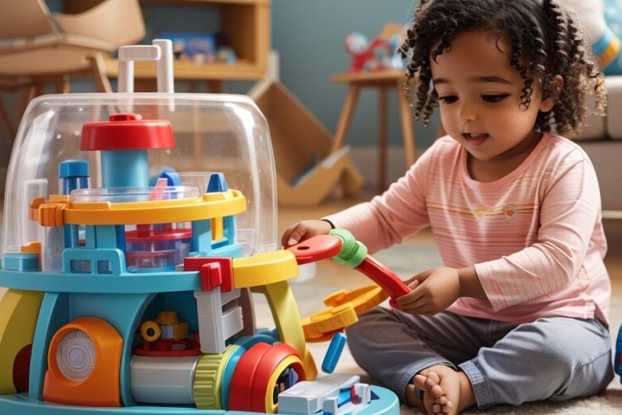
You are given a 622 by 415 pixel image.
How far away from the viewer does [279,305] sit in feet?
3.05

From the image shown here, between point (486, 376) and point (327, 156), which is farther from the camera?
point (327, 156)

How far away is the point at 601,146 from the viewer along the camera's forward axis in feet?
7.14

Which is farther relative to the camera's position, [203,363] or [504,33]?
[504,33]

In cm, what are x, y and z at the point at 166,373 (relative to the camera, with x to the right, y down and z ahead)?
(-14, 16, 86)

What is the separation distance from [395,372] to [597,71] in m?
0.47

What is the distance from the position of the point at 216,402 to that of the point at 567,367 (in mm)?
388

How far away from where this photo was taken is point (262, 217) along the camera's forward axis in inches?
42.3

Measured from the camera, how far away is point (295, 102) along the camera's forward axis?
387cm

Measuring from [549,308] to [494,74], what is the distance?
0.92 feet

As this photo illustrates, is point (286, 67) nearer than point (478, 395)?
No

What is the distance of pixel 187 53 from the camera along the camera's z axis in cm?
416

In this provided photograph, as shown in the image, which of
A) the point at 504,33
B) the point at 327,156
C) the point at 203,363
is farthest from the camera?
the point at 327,156

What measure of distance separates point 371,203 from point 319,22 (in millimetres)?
3387

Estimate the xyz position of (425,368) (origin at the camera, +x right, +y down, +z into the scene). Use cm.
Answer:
(13, 18, 99)

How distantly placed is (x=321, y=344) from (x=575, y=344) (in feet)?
1.32

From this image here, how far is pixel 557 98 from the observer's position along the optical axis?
3.63 ft

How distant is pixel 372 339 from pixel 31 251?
400 mm

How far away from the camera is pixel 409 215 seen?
1204 millimetres

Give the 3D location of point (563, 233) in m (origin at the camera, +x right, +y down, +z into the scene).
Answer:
(0.28, 0.03, 1.00)

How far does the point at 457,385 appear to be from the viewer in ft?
3.12

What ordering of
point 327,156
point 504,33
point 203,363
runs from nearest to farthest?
point 203,363
point 504,33
point 327,156

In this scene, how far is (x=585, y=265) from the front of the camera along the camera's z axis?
3.52 ft
